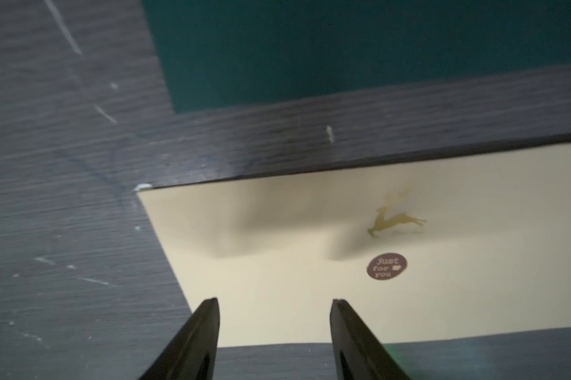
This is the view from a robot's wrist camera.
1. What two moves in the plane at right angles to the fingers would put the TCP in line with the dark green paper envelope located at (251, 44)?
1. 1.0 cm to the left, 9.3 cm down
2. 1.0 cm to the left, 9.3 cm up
2. 1.0 cm to the left, 9.3 cm up
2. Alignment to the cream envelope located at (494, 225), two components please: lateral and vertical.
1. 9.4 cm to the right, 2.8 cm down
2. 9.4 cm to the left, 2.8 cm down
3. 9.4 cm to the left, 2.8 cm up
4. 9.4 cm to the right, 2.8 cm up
4. 9.4 cm to the right, 2.8 cm up
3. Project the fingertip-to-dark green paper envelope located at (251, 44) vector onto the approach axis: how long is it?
1.8 cm
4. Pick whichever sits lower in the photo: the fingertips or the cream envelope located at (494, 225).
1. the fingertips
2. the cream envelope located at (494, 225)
1. the fingertips
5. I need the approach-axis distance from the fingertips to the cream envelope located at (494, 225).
1.8 cm
